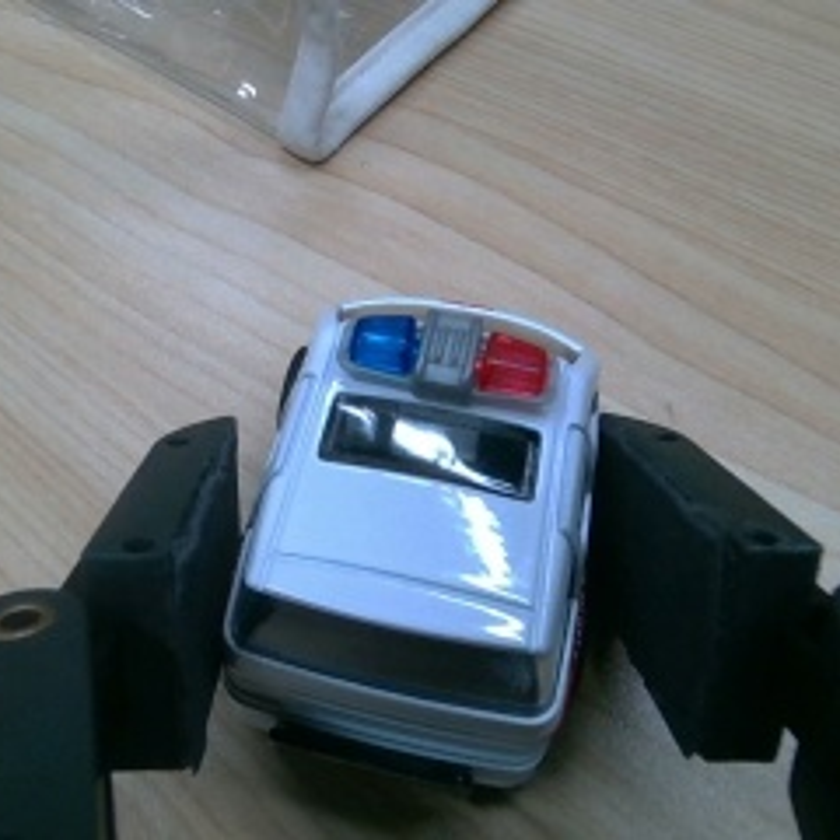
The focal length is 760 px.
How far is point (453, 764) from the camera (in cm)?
7.8
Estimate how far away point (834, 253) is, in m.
0.140
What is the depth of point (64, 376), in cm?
12.6
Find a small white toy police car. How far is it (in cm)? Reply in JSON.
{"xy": [400, 621], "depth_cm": 6.8}
